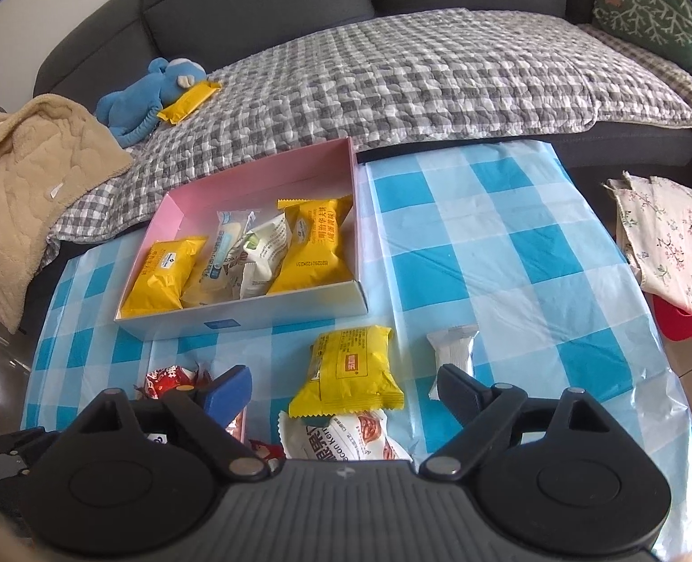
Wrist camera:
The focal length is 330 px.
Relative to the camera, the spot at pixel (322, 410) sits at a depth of 17.8 centimetres.
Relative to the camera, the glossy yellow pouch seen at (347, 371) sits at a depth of 18.7 centimetres.
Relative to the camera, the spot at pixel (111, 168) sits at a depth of 49.3 centimetres.
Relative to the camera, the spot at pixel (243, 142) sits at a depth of 39.3 centimetres.
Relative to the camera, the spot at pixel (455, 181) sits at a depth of 32.8 centimetres.
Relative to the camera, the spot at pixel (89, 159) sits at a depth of 48.3 centimetres.
